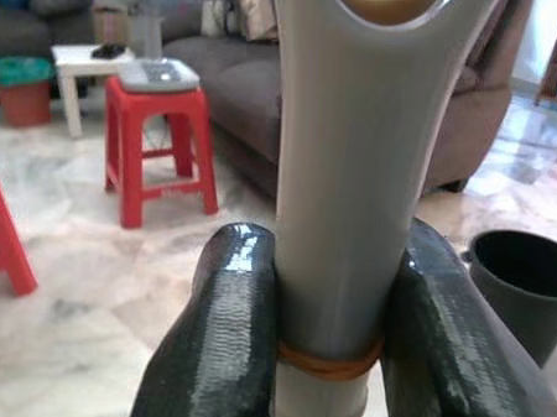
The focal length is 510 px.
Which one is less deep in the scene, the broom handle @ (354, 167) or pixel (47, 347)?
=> broom handle @ (354, 167)
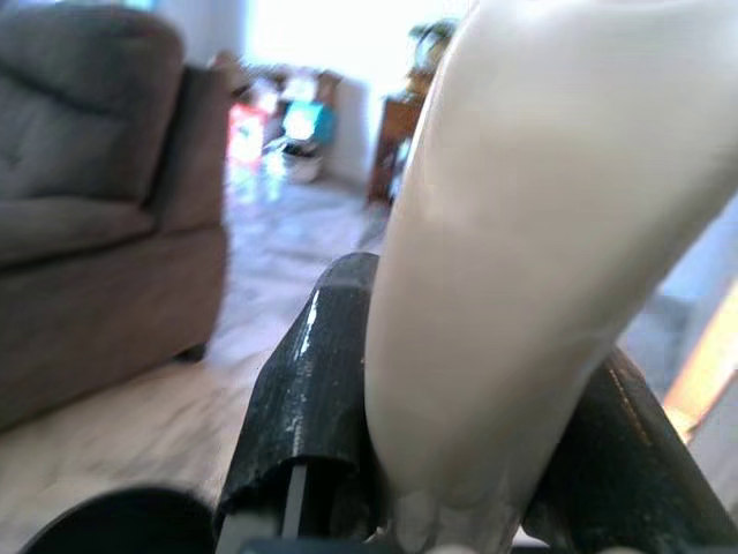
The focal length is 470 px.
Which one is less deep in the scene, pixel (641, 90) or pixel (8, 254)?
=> pixel (641, 90)
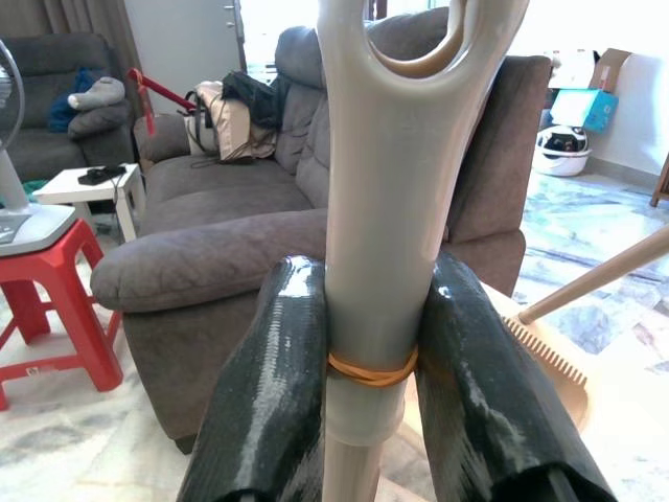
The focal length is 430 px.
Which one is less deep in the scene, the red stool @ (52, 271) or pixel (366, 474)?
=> pixel (366, 474)
